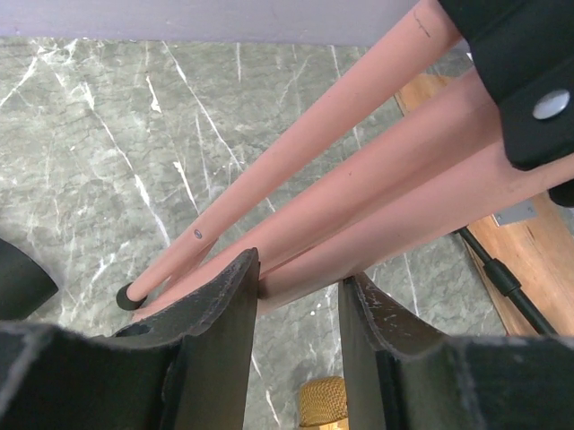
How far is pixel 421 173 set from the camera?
0.113 m

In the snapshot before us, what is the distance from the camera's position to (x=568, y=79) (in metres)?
0.077

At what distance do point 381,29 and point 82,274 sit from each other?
1.713 ft

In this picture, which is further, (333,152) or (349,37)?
(349,37)

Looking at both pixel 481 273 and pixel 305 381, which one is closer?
pixel 305 381

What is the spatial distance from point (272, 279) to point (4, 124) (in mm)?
323

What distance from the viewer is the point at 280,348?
1.118 feet

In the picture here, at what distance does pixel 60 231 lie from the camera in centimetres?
32.0

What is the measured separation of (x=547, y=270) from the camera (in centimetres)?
50.5

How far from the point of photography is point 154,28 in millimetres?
437

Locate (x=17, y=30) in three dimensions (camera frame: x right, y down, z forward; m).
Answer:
(-0.253, -0.174, 0.383)

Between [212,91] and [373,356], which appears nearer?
[373,356]

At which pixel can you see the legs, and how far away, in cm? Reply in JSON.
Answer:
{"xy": [369, 179], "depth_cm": 11.9}

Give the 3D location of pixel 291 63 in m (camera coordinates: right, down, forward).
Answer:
(0.006, -0.201, 0.513)

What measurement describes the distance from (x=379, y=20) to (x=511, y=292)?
41.9cm

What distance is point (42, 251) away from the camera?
0.310 meters

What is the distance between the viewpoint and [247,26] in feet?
1.583
